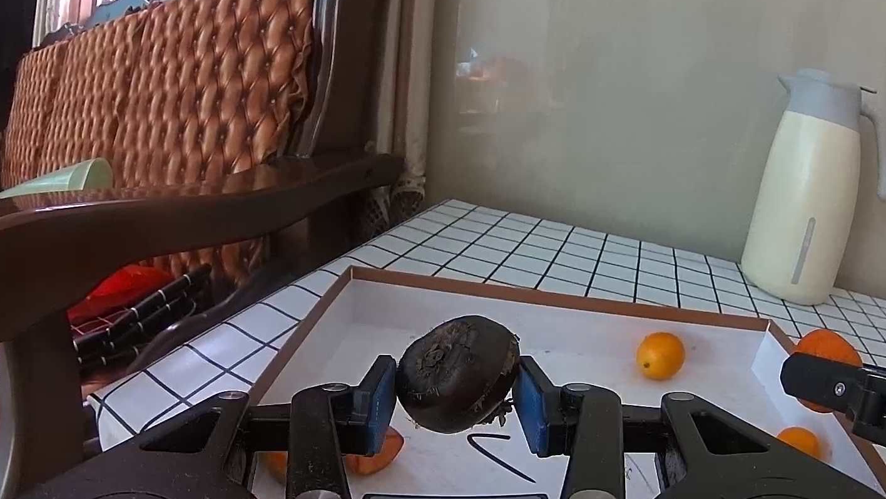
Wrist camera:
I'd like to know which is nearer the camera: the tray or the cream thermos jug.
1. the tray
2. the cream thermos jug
1.
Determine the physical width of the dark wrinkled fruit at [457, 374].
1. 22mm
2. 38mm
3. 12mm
2.
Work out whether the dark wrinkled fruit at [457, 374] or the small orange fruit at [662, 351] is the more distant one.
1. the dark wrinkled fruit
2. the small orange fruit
2.
